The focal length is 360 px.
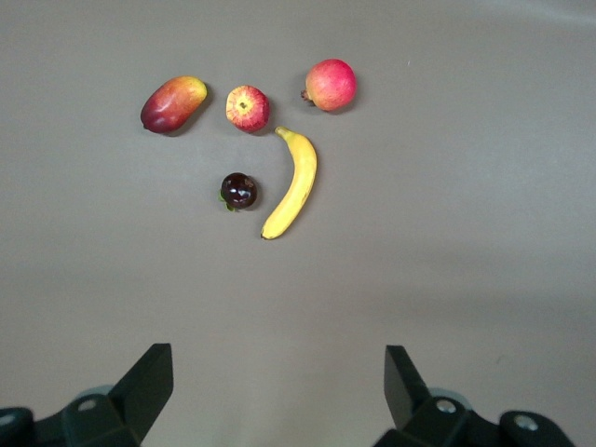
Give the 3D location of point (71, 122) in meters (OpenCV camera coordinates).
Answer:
(-0.419, -0.192, 0.653)

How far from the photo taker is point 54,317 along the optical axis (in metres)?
0.692

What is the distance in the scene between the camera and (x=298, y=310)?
648 millimetres

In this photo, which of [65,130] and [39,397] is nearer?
[65,130]

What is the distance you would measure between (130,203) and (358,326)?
46.9 centimetres

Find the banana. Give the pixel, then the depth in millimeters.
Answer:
(293, 182), 590 millimeters

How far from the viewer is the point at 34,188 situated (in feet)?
2.199

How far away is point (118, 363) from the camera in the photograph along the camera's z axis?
2.262 feet

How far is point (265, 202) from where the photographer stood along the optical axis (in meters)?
0.636

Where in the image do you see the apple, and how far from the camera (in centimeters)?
[247,106], 55.9 centimeters

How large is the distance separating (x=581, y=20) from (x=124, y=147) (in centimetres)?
78.6

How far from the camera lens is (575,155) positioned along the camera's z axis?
582 mm

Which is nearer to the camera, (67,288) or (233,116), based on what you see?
(233,116)

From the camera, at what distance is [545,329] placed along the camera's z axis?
61.2 cm

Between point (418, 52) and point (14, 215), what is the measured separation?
0.789 m

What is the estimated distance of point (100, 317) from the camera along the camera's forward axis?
684mm

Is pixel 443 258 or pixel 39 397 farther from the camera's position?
pixel 39 397

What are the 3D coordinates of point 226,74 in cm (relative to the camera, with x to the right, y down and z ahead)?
(-12.8, -26.5, 62.1)

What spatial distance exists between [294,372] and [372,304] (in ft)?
0.629
